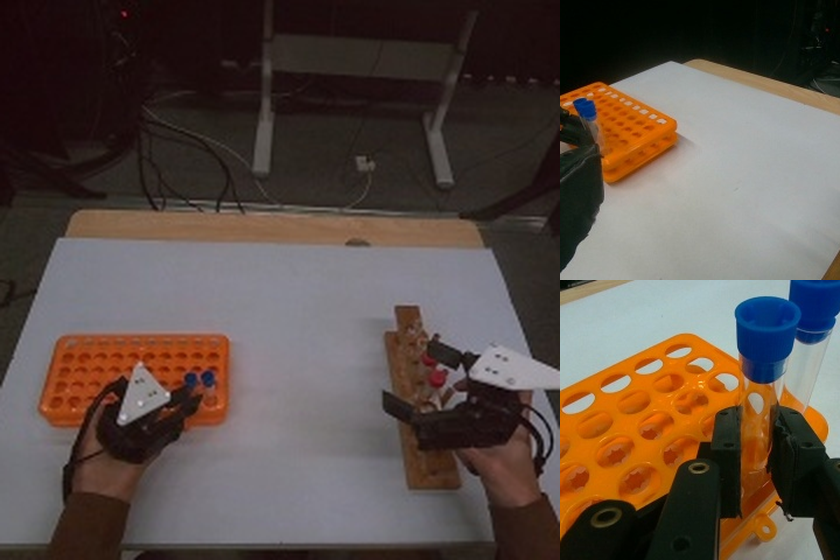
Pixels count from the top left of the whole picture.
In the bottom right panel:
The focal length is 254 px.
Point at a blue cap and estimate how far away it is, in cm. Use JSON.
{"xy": [765, 350], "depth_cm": 5.7}
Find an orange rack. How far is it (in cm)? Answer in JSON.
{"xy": [603, 449], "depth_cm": 12.1}
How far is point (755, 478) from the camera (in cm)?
9.7
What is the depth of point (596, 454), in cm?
11.8
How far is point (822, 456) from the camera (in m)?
0.070
